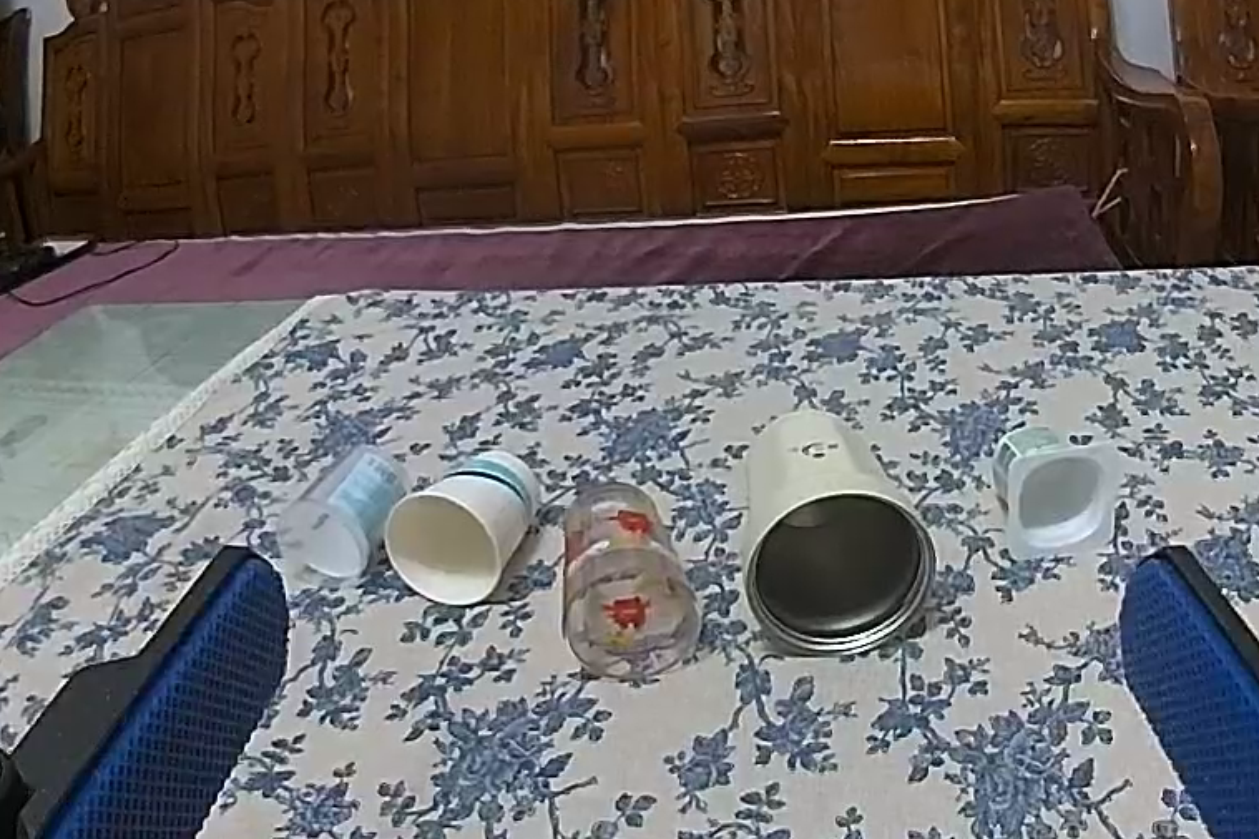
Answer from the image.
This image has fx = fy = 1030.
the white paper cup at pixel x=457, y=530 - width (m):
0.068
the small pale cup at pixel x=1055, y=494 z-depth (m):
0.528
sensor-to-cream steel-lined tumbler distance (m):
0.502
